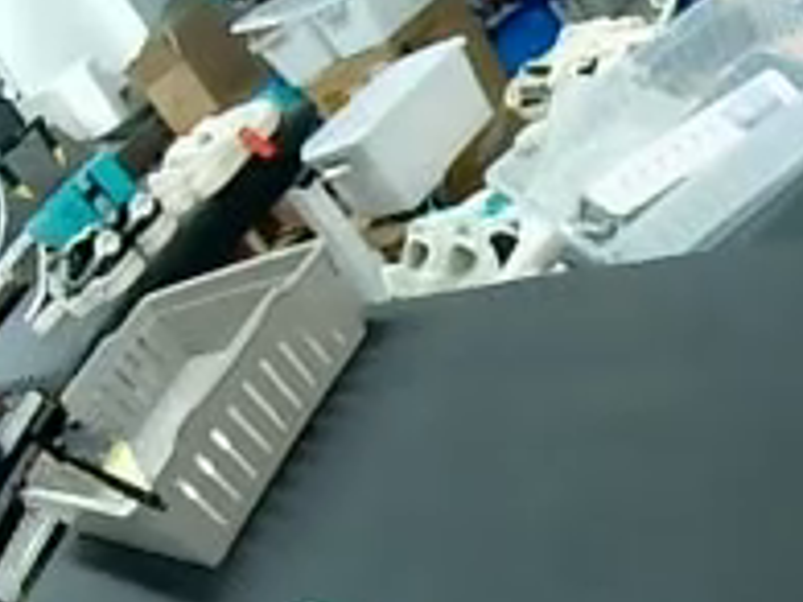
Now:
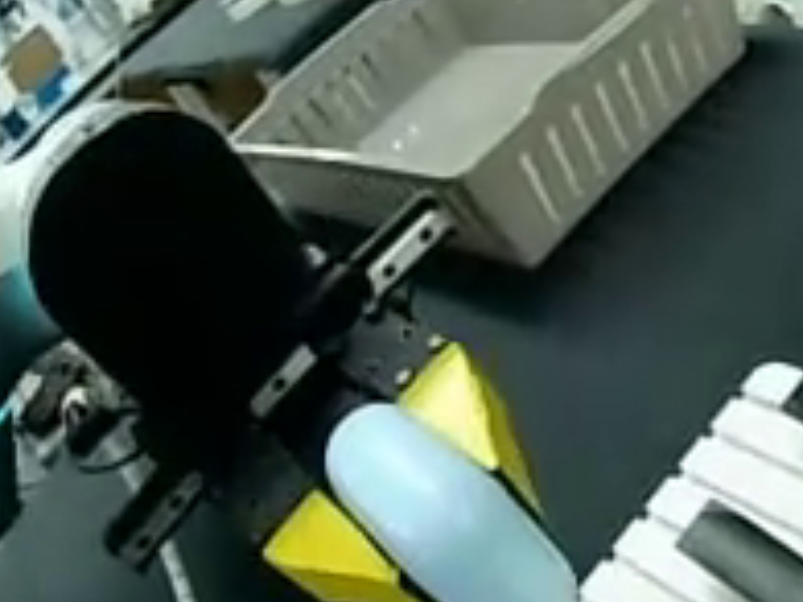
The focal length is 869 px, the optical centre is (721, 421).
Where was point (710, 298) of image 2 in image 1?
[319, 568]
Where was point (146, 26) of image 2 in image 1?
out of view
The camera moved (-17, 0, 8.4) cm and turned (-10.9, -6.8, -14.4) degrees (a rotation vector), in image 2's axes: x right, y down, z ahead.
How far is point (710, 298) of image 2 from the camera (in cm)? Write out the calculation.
In image 1: (319, 568)
Lens distortion: too large to triangulate
Depth ≈ 39.0 cm
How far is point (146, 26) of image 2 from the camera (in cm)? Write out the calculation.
In image 1: out of view, so can't triangulate
Depth ≈ 221.1 cm
